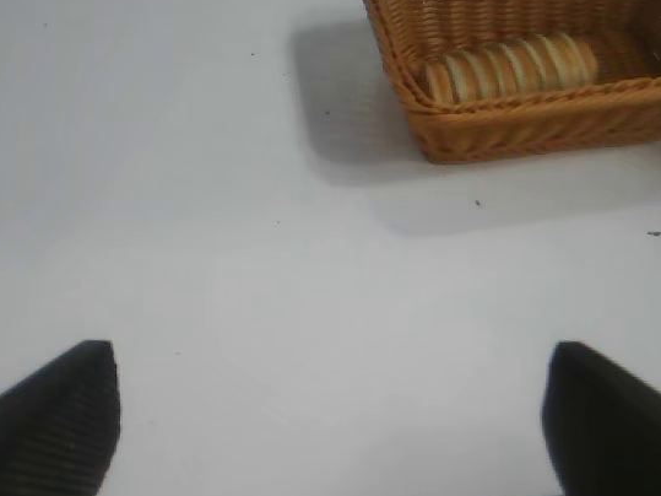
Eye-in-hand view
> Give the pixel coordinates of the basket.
(526,130)
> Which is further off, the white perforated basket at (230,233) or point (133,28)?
I don't see any white perforated basket in this image.
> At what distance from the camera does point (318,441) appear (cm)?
33.4 cm, roughly.
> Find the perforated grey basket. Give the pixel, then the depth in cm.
I can't spot any perforated grey basket.
